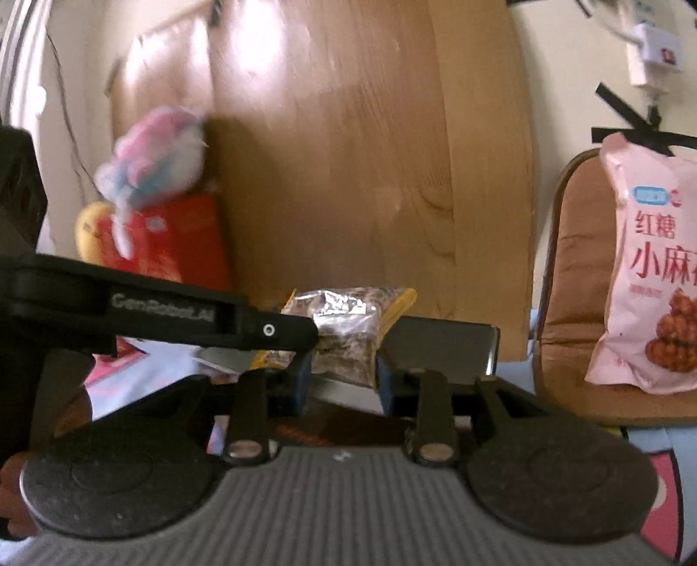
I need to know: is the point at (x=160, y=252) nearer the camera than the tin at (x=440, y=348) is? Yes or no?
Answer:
no
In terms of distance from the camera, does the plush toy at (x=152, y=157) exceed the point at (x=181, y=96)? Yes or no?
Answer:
no
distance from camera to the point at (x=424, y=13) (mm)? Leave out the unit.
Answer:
241
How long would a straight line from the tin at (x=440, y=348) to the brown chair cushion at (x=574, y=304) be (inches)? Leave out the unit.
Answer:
7.8
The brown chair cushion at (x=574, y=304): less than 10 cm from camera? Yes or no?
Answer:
no
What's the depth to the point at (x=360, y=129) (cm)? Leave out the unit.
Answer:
31.9
